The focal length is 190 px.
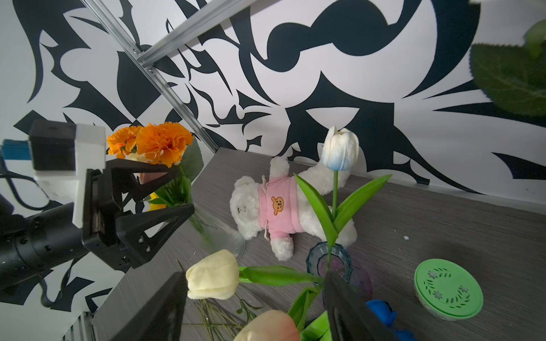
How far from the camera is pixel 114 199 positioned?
0.211 m

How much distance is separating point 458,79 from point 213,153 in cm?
80.8

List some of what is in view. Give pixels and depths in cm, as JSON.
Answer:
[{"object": "white tulip", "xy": [339, 147], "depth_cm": 20.0}, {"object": "orange marigolds", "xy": [159, 143], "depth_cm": 26.1}, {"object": "cream tulip", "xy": [213, 274], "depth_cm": 15.2}]

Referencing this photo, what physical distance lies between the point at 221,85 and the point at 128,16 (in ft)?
0.979

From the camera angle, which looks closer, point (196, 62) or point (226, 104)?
point (196, 62)

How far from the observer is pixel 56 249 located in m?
0.191

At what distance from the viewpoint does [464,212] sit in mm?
335

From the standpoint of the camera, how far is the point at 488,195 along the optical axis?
347 millimetres

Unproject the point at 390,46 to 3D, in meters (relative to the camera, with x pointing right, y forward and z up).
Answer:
(0.182, 0.272, 0.167)

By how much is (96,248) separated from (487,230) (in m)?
0.540

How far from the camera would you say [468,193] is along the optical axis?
362 mm

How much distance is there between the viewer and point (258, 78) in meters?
0.452

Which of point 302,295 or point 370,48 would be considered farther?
point 370,48

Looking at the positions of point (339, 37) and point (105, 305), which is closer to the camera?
point (339, 37)

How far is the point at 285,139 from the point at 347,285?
0.511 meters

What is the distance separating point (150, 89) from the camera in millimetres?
688

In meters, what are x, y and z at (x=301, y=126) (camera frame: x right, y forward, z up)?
(0.100, 0.493, 0.108)

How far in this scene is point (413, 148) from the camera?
36.6 centimetres
